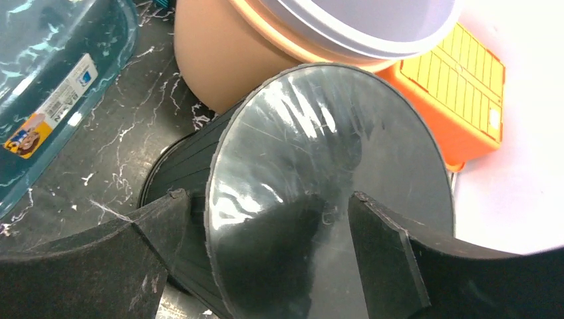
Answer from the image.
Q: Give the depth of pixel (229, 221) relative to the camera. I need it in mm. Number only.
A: 126
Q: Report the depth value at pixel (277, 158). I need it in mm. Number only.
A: 145
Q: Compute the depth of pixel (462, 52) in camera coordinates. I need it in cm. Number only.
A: 56.0
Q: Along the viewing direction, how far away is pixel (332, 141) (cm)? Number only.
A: 16.1
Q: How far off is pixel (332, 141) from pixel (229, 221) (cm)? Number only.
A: 7.2
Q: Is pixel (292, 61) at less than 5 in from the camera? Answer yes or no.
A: No.
